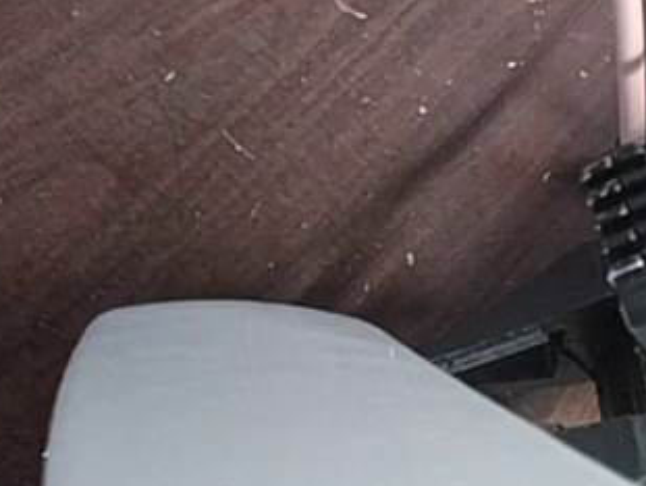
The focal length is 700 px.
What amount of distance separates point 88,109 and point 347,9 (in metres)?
0.14

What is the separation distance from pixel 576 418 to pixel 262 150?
0.604 feet

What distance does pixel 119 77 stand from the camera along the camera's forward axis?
292 mm

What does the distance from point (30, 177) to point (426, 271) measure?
0.17 metres

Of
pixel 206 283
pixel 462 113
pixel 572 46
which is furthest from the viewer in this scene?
pixel 572 46

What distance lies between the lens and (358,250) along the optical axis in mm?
295

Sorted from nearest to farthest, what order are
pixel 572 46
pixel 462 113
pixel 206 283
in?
pixel 206 283 < pixel 462 113 < pixel 572 46

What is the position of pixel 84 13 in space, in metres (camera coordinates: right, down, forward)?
(-0.110, -0.105, 0.296)

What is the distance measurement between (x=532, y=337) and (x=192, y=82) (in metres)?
0.19

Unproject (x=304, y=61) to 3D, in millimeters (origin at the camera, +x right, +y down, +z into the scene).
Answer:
(-8, -84, 315)

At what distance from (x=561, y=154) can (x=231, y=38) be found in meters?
0.17

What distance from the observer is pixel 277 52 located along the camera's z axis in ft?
1.03

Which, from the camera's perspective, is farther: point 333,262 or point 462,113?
point 462,113

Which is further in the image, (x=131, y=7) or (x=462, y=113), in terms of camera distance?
(x=462, y=113)

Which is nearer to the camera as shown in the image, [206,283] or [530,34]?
[206,283]

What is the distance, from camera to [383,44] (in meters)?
0.33

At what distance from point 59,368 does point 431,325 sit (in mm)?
152

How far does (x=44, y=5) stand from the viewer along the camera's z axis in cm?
29.2

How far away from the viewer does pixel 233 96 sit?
30.2cm

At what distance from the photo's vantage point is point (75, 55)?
0.29m

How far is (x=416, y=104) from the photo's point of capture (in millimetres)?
322

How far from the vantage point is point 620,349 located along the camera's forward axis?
0.637 ft

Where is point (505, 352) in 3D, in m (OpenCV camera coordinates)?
(0.053, 0.032, 0.198)
